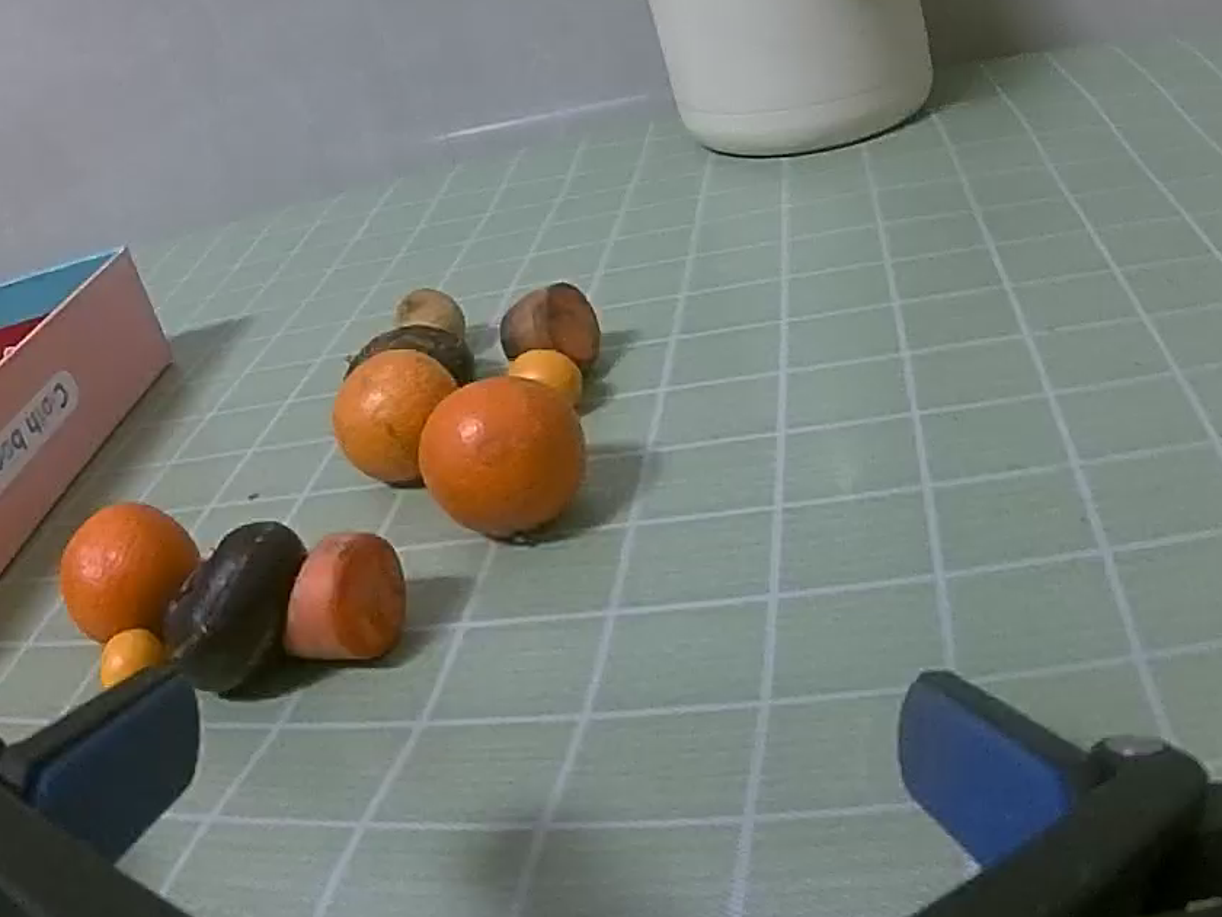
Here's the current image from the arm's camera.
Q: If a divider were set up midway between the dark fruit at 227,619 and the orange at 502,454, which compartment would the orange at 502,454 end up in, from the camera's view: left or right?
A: right
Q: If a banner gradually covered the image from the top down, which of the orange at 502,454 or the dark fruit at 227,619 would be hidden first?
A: the orange
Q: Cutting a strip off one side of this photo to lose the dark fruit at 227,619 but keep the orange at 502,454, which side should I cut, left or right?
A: left
